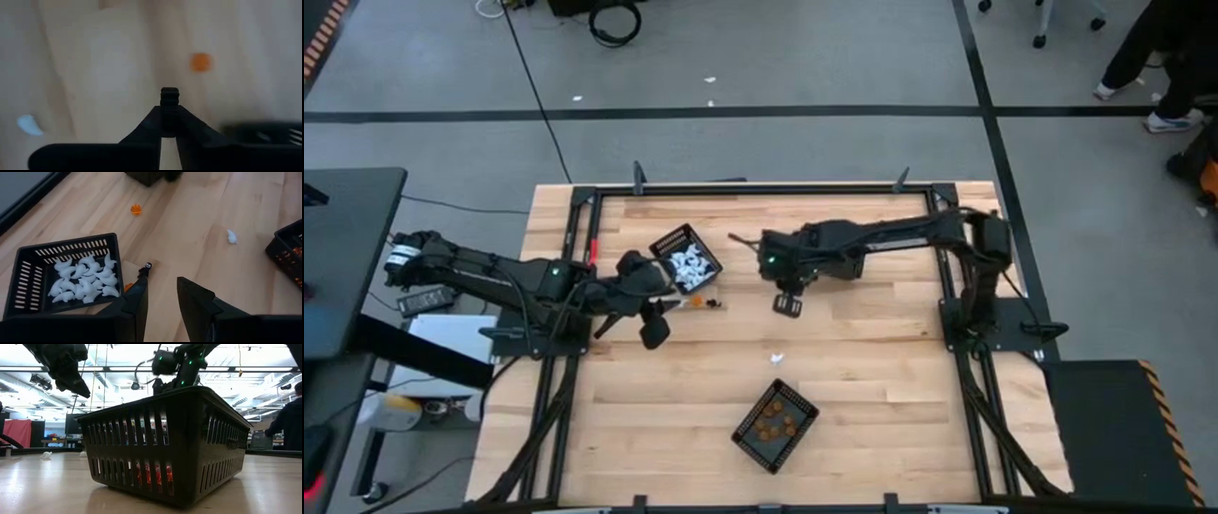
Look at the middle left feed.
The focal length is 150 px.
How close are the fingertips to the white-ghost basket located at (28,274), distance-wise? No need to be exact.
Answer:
Approximately 10 inches.
